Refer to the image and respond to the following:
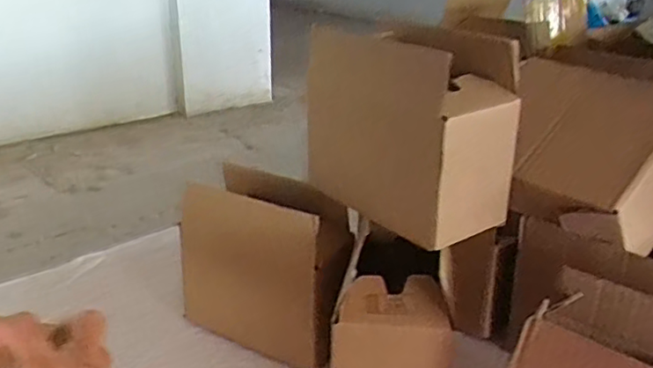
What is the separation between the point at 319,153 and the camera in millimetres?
622

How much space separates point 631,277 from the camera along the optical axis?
1.698 ft

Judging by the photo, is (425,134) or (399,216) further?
(399,216)

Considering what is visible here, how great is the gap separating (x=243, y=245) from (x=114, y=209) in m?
2.300

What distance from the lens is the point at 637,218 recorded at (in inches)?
24.66

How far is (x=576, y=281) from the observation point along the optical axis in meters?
0.487

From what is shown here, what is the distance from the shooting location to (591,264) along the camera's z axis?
1.786 feet

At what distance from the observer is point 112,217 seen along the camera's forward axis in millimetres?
2666

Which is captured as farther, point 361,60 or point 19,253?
point 19,253

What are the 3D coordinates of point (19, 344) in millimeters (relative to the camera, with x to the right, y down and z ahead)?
(-169, 89, 340)

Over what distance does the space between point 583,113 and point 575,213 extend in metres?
0.152

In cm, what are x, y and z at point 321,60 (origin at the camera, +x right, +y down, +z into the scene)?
(-0.5, -11.8, 58.9)

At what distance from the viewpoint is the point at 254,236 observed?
59.7cm

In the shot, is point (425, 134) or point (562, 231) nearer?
point (425, 134)

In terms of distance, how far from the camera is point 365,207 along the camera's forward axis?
1.902ft

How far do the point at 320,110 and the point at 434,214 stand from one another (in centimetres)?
17.3

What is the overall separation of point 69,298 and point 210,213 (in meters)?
0.229

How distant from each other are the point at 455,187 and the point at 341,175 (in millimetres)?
142

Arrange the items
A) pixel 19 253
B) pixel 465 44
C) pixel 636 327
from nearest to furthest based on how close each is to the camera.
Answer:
pixel 636 327 → pixel 465 44 → pixel 19 253

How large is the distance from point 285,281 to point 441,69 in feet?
0.838

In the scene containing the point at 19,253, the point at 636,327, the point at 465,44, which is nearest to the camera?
the point at 636,327

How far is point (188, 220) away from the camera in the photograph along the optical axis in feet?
2.107

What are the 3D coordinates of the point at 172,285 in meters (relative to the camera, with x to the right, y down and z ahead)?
(-0.186, 0.123, 0.742)
